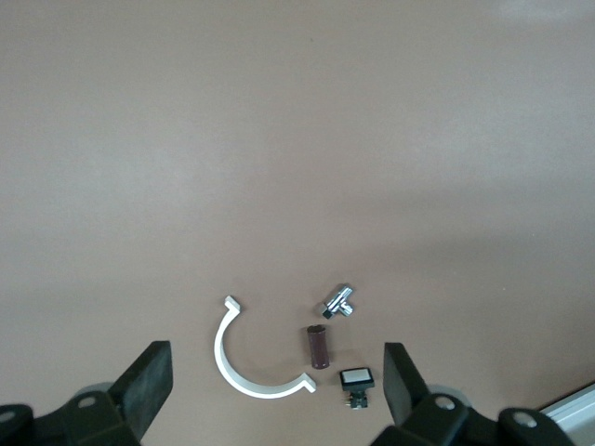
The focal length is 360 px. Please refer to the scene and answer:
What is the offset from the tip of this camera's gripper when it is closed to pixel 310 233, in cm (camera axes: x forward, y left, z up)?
(38.5, -2.6, 5.2)

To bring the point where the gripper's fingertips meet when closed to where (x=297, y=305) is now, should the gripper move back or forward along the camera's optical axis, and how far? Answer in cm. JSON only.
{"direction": "forward", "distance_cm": 39.9}

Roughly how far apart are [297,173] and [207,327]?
27.7cm

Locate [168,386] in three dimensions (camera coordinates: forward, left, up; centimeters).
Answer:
(14.8, 5.4, -6.6)

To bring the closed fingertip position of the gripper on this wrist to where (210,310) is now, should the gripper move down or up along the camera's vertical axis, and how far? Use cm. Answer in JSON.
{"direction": "down", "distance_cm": 6.8}

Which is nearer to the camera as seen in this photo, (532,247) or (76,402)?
(76,402)

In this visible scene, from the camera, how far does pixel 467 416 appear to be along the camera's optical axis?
9.9 centimetres

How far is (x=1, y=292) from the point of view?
1.793 ft

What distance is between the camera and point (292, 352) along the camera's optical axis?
57.2cm

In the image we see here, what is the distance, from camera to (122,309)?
556 mm

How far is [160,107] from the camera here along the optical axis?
1.706ft

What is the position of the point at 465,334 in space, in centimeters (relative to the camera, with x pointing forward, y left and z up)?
(57.7, -26.6, -17.4)

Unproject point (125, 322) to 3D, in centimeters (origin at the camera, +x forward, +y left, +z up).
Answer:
(55.8, 27.3, -15.0)

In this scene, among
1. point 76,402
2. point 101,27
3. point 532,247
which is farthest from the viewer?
point 532,247

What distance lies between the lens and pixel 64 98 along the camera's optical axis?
0.514 meters

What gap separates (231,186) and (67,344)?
360 millimetres

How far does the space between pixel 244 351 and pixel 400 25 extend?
21.38 inches

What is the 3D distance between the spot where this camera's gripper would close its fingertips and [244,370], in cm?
44.9

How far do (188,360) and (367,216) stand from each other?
0.361 metres

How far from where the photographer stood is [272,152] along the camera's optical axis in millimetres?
533

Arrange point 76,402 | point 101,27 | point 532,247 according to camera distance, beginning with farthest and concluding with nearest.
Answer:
point 532,247 > point 101,27 > point 76,402

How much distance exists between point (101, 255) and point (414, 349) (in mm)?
510

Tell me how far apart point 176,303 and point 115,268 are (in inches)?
4.14

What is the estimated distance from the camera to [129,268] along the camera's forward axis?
548 mm

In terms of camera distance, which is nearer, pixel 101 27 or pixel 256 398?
pixel 101 27

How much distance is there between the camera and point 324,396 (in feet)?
1.911

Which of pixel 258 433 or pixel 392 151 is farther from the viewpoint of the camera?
pixel 258 433
